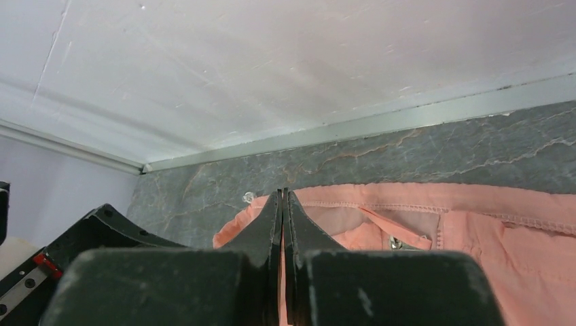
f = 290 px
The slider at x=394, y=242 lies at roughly 217 millimeters from the camera.
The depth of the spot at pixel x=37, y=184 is 645 millimeters.
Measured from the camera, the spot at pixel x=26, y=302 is 178 millimeters away.
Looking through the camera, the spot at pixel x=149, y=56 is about 279 millimeters away.
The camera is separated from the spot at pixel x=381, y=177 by 251 millimeters.
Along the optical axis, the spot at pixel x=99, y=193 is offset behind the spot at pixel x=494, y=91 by 504 millimeters.
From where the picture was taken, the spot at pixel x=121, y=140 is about 584 millimeters away.
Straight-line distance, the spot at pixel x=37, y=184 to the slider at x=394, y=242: 764 millimeters.
